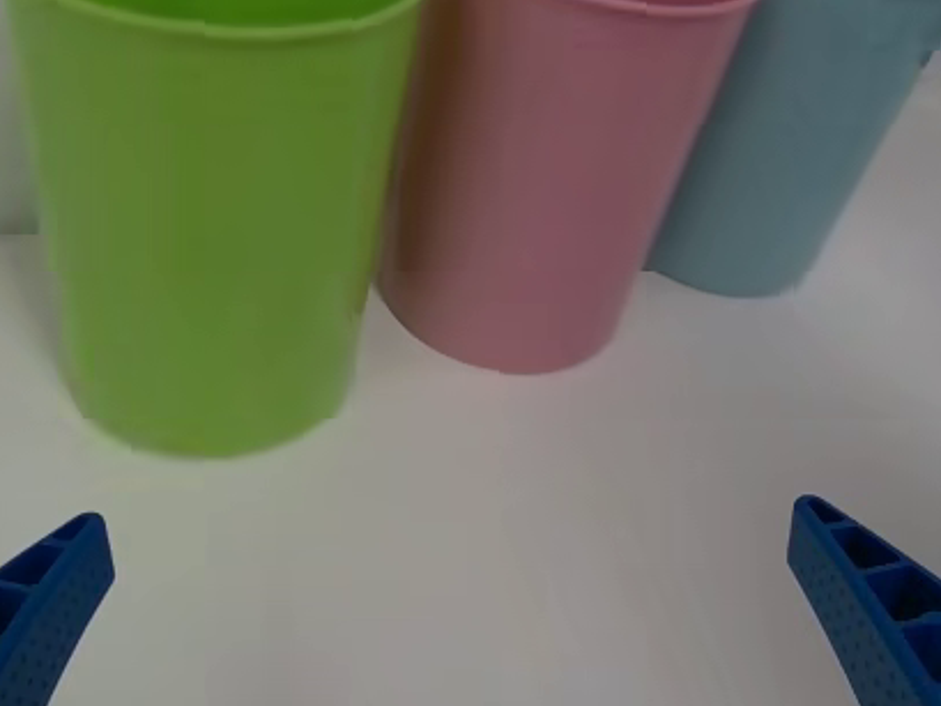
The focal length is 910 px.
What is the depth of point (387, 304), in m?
0.532
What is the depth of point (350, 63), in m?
0.320
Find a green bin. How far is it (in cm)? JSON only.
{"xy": [212, 152], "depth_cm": 31.9}
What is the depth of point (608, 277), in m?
0.481
